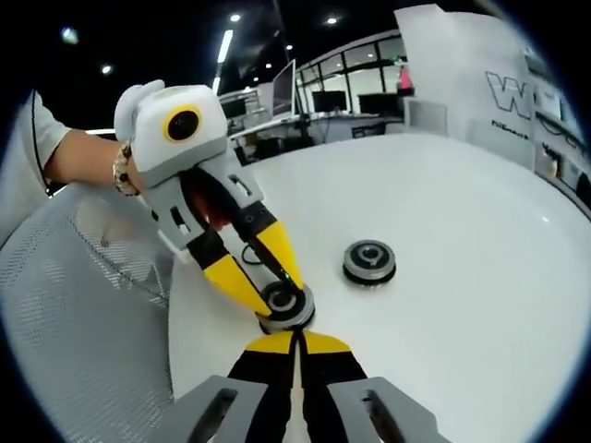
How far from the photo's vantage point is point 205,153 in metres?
0.13

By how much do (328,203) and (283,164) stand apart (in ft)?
0.90

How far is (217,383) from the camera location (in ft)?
0.16

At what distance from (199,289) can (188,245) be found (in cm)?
8.4

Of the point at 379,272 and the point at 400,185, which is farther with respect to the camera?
the point at 400,185

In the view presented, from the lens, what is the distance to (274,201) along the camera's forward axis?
30.3cm

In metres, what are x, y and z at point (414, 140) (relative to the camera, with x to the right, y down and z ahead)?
(0.457, -0.376, 0.603)

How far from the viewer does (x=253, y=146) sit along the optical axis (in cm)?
398.6

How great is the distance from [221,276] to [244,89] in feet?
18.07

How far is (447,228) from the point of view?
179 millimetres

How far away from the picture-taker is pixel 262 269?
18.2 cm

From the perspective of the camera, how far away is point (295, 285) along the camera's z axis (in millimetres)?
129

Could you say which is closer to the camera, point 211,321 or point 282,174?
point 211,321

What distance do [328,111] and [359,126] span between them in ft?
2.55

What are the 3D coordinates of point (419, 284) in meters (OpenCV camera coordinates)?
(0.100, 0.040, 0.134)

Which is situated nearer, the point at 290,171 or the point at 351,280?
the point at 351,280

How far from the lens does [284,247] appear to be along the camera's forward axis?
0.422 ft
